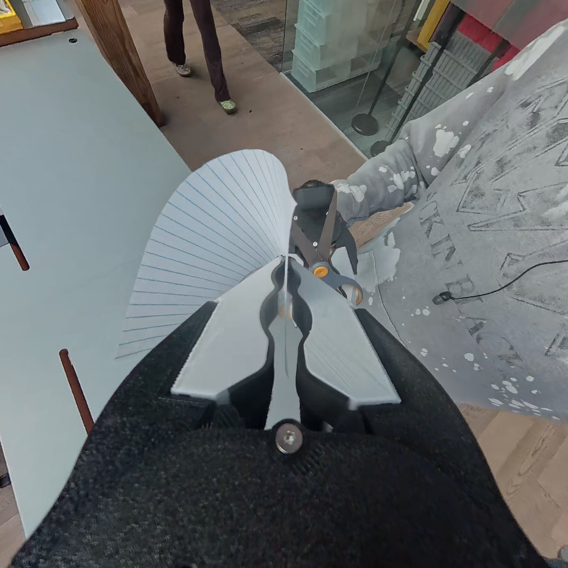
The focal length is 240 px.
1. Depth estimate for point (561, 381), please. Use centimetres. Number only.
22.8
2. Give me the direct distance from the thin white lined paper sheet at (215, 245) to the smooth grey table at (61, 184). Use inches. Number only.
39.5
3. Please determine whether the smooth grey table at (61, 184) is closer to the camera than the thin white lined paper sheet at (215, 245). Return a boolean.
false
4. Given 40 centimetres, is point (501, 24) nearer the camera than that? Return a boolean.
false
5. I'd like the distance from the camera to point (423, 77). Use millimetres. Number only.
1596
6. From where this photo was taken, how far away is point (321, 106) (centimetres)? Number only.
216.6
